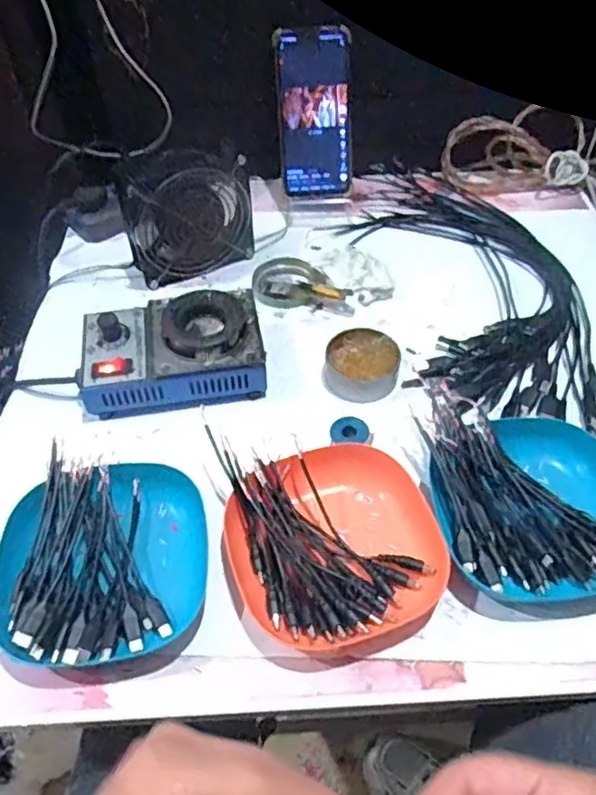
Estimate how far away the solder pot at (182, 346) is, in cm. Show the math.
Edges: (77, 373), (263, 346)
Real size across the view ≈ 16.2 cm
Size in pixels = √((263 - 77)² + (373 - 346)²) = 188 px
Focal length ≈ 640 px
Depth = focal length · real size / size in pixels = 640 · 16.2 / 188 = 55.1 cm
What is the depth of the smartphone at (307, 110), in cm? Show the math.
Edges: (311, 27), (315, 196)
Real size across the view ≈ 17.9 cm
Size in pixels = √((315 - 311)² + (196 - 27)²) = 169 px
Depth = focal length · real size / size in pixels = 640 · 17.9 / 169 = 67.8 cm
